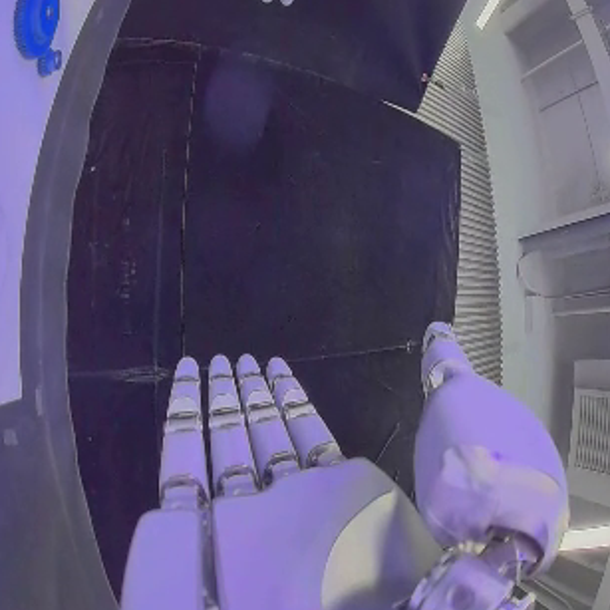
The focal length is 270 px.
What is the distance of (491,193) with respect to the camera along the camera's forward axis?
4.231 ft

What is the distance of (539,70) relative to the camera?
1.44 meters

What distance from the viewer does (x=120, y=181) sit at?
23.35 inches

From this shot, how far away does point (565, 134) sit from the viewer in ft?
4.49

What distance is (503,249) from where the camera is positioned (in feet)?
4.31

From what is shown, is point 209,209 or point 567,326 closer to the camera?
point 209,209

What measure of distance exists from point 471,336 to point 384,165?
81.8 centimetres

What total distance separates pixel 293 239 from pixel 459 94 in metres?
1.33

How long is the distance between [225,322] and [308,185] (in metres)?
0.42

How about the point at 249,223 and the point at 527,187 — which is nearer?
the point at 249,223

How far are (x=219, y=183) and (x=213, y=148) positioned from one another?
9.2 centimetres

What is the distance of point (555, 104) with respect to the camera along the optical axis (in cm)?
140.9

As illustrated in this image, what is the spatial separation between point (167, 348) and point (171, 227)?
25.9 centimetres

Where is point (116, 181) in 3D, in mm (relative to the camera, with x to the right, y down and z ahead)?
(-498, -249, 591)

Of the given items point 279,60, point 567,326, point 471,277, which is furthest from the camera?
point 567,326

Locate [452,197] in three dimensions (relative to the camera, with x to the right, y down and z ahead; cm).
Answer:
(66.3, -40.1, 107.1)

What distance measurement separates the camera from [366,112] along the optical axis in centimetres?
90.8

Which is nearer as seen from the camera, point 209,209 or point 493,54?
point 209,209

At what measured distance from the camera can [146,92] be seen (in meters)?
0.61

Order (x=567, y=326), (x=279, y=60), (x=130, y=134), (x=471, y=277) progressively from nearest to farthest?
(x=130, y=134) < (x=279, y=60) < (x=471, y=277) < (x=567, y=326)

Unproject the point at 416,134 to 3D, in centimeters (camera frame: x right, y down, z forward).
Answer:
(46.0, -59.5, 99.9)

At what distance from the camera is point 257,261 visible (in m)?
0.78

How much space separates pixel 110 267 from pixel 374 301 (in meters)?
0.80
